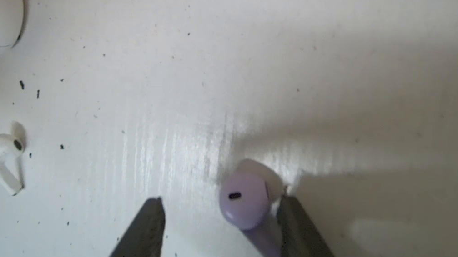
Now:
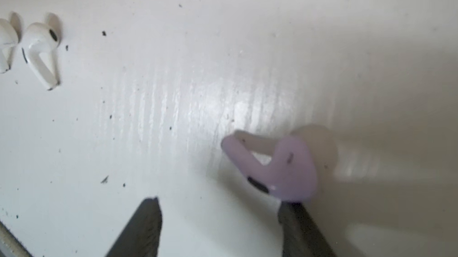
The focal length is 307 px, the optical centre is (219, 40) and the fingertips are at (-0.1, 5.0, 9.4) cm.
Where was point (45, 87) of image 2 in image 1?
[9, 193]
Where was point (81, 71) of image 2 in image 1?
[42, 178]
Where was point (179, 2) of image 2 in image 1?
[122, 129]
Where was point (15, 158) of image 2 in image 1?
out of view
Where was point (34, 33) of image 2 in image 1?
[0, 145]
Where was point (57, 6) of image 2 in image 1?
[22, 116]
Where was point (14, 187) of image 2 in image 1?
out of view
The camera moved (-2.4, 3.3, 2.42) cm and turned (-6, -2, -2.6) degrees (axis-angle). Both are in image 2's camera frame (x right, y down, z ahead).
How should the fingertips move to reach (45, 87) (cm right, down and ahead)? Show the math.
In image 1: (9, 193)
Lens distortion: small, but non-square pixels can throw off triangulation
Estimated depth ≈ 16.7 cm
Right of the camera ≈ -9.6 cm
Down from the camera ≈ 2.4 cm
From the fingertips = (right, down, depth) - fingertips = (-9.6, 2.4, 16.7) - (-0.1, 5.0, 9.4) = (-9.5, -2.6, 7.3) cm
Between the fingers? no
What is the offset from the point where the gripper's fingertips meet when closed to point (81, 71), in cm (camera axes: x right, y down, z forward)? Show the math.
In image 1: (42, 178)
Lens distortion: small, but non-square pixels can throw off triangulation
Estimated depth ≈ 14.8 cm
Right of the camera = (x - centre x) · depth / focal length = (81 - 219) · 14.8 / 307 = -6.7 cm
Down from the camera = (y - centre y) · depth / focal length = (71 - 40) · 14.8 / 307 = 1.5 cm
From the fingertips = (right, down, depth) - fingertips = (-6.7, 1.5, 14.8) - (-0.1, 5.0, 9.4) = (-6.6, -3.5, 5.4) cm
Between the fingers? no
